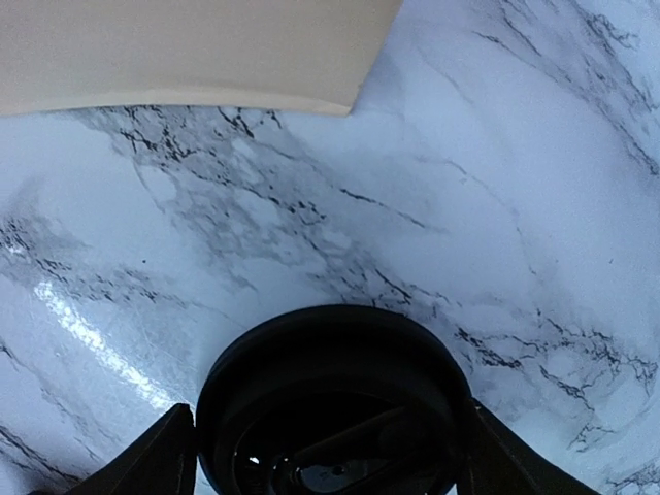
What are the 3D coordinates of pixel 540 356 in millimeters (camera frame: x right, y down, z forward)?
(77, 39, 104)

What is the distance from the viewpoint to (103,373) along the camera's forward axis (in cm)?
9.8

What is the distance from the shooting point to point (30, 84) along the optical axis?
0.085 meters

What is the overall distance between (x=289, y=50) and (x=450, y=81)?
0.048 meters

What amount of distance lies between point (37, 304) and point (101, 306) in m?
0.029

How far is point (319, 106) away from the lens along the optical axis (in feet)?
0.302

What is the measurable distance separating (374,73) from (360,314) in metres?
0.067

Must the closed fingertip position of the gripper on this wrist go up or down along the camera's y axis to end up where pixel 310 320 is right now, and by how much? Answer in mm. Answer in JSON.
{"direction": "up", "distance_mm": 32}

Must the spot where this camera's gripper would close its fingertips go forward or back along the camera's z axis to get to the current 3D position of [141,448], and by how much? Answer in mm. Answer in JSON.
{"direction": "back", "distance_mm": 29}

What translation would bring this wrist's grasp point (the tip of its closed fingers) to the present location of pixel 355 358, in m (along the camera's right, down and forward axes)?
(0.007, -0.024, -0.010)

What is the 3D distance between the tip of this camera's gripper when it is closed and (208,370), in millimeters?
38

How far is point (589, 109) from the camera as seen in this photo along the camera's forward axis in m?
0.096

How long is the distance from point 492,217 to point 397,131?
0.125 ft

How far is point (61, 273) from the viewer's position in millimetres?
94

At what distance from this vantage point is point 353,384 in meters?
0.079

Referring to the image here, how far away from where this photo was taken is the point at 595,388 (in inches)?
4.27

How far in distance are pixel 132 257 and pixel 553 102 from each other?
14.2cm

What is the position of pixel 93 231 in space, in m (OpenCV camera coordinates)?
(-0.069, -0.004, 0.093)

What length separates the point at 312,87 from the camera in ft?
0.300

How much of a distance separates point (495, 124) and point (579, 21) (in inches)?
2.62

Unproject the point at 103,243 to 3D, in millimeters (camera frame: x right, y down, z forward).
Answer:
(-66, 0, 93)

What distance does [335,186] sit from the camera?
0.095 meters
